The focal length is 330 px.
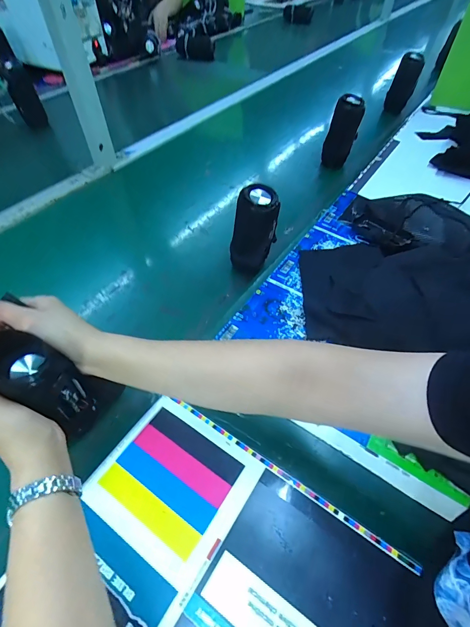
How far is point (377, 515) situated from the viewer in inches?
13.87

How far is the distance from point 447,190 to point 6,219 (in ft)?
3.192

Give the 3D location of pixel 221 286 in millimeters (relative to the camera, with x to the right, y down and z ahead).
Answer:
(-25, -49, 599)

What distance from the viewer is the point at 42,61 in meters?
1.018

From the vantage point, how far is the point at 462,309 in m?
0.431

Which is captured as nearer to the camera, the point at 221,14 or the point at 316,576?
the point at 316,576

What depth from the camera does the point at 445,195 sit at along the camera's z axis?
31.37 inches

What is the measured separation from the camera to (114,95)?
116.2 cm

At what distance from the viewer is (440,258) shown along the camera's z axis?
50.0 centimetres

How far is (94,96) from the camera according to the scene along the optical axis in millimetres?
653

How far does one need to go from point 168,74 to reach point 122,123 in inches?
10.51

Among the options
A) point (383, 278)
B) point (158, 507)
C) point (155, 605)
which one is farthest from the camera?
point (383, 278)

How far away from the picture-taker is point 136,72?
1161mm

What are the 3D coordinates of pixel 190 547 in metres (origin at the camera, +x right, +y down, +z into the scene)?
(-0.045, 0.236, 0.334)

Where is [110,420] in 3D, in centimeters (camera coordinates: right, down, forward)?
(-15.8, 13.5, 41.9)

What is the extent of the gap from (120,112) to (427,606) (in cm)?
147.4

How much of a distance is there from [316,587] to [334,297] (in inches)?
13.38

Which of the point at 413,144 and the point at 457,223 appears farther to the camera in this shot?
the point at 413,144

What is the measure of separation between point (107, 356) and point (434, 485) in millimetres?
382

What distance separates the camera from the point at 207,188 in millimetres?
777

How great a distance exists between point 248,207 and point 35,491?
0.408m

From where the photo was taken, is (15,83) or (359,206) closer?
(359,206)

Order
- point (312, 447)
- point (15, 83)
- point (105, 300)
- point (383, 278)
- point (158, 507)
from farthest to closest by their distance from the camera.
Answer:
point (15, 83)
point (105, 300)
point (383, 278)
point (312, 447)
point (158, 507)
